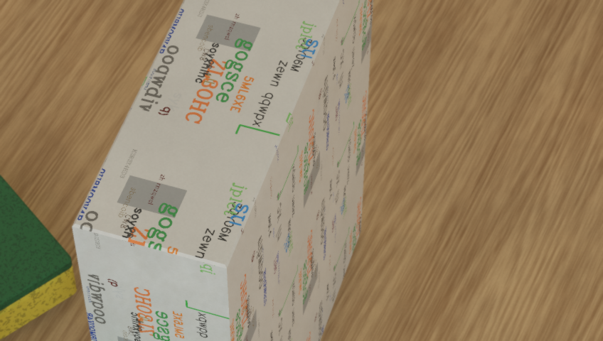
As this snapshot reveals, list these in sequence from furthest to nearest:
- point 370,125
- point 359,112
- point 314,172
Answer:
point 370,125 → point 359,112 → point 314,172

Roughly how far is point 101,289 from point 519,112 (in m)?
0.318

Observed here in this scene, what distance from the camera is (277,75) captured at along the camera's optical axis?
585 mm

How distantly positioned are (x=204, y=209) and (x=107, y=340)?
0.074 metres

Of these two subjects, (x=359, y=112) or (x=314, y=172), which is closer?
(x=314, y=172)

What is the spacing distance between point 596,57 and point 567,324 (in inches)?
6.11

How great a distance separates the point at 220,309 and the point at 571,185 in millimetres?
294

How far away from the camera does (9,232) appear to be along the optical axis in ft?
2.493

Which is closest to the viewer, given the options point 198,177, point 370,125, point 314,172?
point 198,177

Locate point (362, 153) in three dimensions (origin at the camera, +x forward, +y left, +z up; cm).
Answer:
(74.1, -2.5, 0.7)

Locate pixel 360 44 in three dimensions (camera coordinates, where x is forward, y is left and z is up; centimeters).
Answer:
(66.9, -2.2, 4.8)

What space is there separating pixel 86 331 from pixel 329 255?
11.6 centimetres

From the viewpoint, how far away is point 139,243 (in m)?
0.545

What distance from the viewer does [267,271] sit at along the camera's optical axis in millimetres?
604

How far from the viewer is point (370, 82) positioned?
0.847m

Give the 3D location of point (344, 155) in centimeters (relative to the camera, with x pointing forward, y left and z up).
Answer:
(69.8, -1.7, 0.6)

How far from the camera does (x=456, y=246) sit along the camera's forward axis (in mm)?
789

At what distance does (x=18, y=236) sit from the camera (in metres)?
0.758

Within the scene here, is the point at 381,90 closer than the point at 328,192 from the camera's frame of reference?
No

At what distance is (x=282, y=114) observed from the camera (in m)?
0.576

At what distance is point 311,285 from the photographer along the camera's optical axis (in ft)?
2.299

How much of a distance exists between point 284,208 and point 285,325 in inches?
2.98

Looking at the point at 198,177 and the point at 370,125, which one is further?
the point at 370,125
